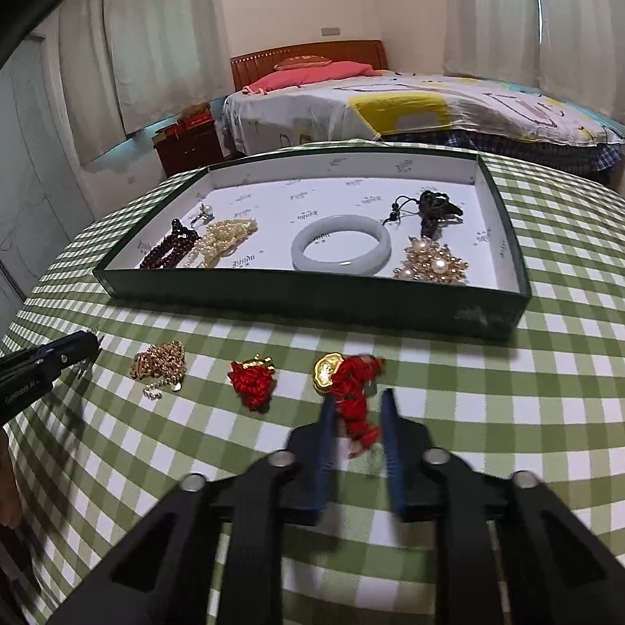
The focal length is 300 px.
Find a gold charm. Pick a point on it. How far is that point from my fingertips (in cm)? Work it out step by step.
Where the fingertips would meet: pixel (358, 410), depth ≈ 12.9 cm
Gold charm: pixel (330, 363), depth ≈ 14.2 cm
Forward = object depth − fingertip depth = 14.2 − 12.9 = 1.3 cm
Right of the fingertips ≈ -1.4 cm
Down from the fingertips ≈ -2.0 cm
Distance = √(forward² + right² + down²) = √(1.3² + (-1.4)² + (-2.0)²) = 2.8 cm
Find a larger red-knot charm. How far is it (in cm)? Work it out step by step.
Pixel: (356, 372)
Opposite edges: (353, 457), (357, 355)
Size in the image = √((357 − 353)² + (457 − 355)²) = 102 px
Actual size ≈ 4.7 cm
Distance from the camera = focal length × actual size / size in the image = 300 × 4.7 / 102 = 13.8 cm
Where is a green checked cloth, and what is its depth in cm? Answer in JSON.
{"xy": [543, 406], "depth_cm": 11.8}
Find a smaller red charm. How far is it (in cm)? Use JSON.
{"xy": [252, 378], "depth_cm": 13.2}
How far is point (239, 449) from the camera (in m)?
0.120
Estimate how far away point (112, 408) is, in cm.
13.6
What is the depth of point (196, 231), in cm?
24.3
